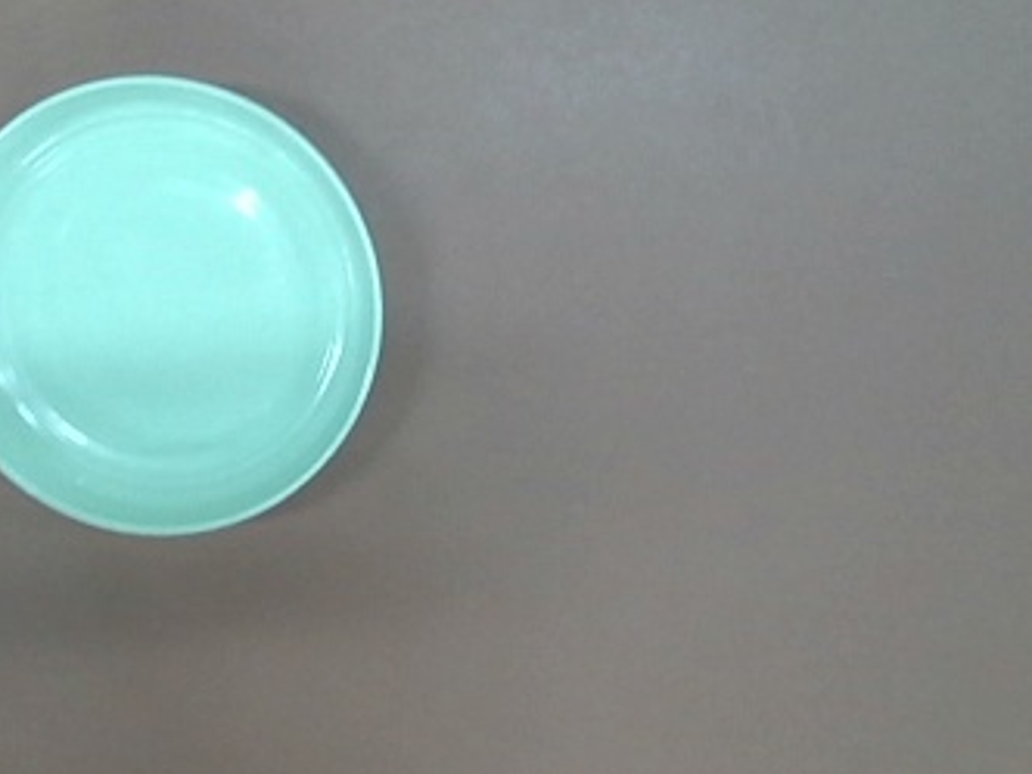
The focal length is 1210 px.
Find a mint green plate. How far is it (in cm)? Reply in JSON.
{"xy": [153, 271], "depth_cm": 53.9}
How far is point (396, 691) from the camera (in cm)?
58.1
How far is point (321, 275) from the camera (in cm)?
53.5
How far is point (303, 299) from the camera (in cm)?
53.9
